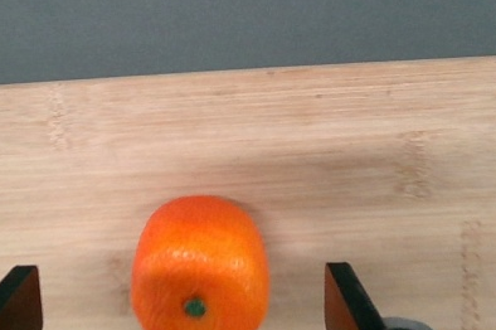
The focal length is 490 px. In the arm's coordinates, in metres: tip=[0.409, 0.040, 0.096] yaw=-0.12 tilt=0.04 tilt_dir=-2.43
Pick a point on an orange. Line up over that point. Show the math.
Orange: pixel (202, 276)
Spot straight below the gripper: (194, 244)
Error right in the picture ≈ 0.004 m
Error up in the picture ≈ -0.013 m
Picture right, in the arm's axes = (cos(yaw), sin(yaw)) = (cos(-0.12), sin(-0.12)) = (0.993, -0.120)
Picture up, in the arm's axes = (-sin(yaw), cos(yaw)) = (0.120, 0.993)
Move = error right × picture right + error up × picture up = 0.004 × (0.993, -0.120) + (-0.013) × (0.120, 0.993) = (0.002, -0.013) m
New position = tip + move = (0.409, 0.040) + (0.002, -0.013) = (0.411, 0.027) m
Length of the move = √(0.002² + (-0.013)²) = 0.013 m
Lined up already (within 0.02 m)? 0.013 < 0.02, so yes
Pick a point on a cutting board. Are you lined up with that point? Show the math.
Cutting board: pixel (383, 168)
Spot straight below the gripper: (194, 244)
Error right in the picture ≈ 0.095 m
Error up in the picture ≈ 0.021 m
Picture right, in the arm's axes = (cos(yaw), sin(yaw)) = (cos(-0.12), sin(-0.12)) = (0.993, -0.120)
Picture up, in the arm's axes = (-sin(yaw), cos(yaw)) = (0.120, 0.993)
Move = error right × picture right + error up × picture up = 0.095 × (0.993, -0.120) + 0.021 × (0.120, 0.993) = (0.097, 0.009) m
New position = tip + move = (0.409, 0.040) + (0.097, 0.009) = (0.506, 0.049) m
Length of the move = √(0.097² + 0.009²) = 0.097 m
Lined up (within 0.02 m)? 0.097 ≥ 0.02, so no
